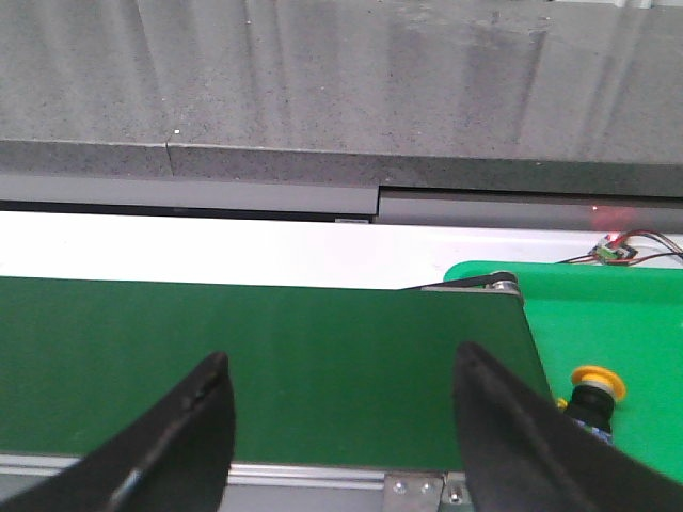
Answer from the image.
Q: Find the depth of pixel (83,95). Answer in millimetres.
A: The camera is 642 millimetres from pixel (83,95).
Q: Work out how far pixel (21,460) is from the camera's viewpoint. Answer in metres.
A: Somewhere near 0.316 metres.
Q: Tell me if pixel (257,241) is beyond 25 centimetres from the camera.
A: Yes
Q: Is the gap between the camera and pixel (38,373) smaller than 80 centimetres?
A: Yes
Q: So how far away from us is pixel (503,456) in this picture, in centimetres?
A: Roughly 8.7 centimetres from the viewpoint.
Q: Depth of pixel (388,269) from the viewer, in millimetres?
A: I'd estimate 549 millimetres.
